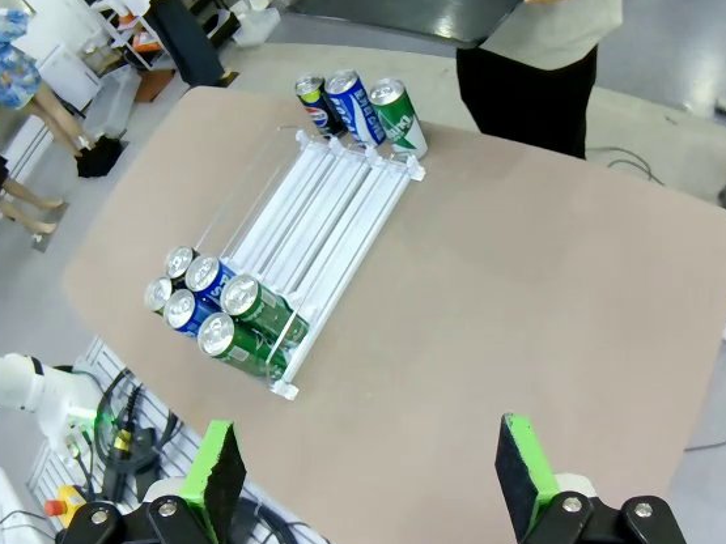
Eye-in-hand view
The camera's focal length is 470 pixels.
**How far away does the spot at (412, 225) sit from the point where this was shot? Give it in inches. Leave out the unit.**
26.1

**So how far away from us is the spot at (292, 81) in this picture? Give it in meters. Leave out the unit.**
2.428

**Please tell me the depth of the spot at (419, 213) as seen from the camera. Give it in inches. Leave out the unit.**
26.3

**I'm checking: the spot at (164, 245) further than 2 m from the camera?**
no

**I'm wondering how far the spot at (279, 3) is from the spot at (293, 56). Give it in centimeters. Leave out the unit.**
69.3

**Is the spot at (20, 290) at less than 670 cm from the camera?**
yes

